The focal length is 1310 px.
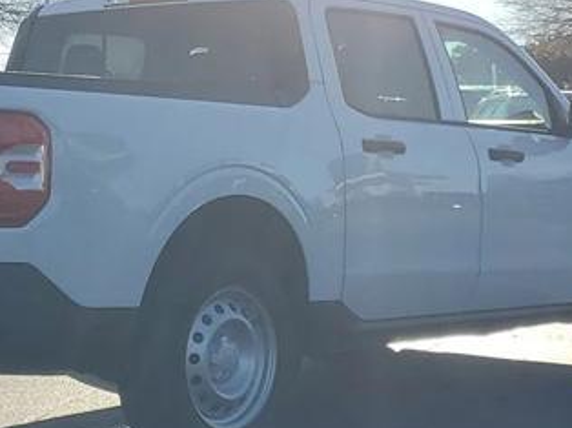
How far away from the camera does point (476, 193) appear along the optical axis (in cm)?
639

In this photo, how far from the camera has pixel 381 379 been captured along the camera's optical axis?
295 inches

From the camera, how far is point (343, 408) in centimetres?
662

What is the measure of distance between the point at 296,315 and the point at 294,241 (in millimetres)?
350

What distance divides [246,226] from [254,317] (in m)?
0.41

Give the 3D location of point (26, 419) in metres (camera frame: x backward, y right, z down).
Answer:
(-6.22, -1.24, 0.98)

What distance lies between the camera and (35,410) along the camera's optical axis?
643 cm

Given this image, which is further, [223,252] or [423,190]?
[423,190]

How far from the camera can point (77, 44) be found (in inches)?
255

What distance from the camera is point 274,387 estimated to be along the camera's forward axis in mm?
5448

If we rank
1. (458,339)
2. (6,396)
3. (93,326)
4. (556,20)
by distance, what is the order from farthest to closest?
(556,20)
(458,339)
(6,396)
(93,326)

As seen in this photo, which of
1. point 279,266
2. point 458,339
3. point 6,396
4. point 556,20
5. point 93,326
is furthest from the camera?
point 556,20

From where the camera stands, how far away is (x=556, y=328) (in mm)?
9961

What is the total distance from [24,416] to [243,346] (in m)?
1.48

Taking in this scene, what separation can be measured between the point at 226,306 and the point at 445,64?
1.93 meters

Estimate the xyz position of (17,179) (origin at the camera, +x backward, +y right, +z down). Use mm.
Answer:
(-4315, -892, -115)

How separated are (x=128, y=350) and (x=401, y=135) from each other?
1.87 meters

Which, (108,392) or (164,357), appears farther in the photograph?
(108,392)

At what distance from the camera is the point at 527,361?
8246 millimetres

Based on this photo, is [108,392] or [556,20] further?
[556,20]

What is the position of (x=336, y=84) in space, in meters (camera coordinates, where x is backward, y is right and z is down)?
(-5.78, 0.22, -0.57)

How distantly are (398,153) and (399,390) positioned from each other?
1.71 m

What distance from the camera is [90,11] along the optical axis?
21.2 ft
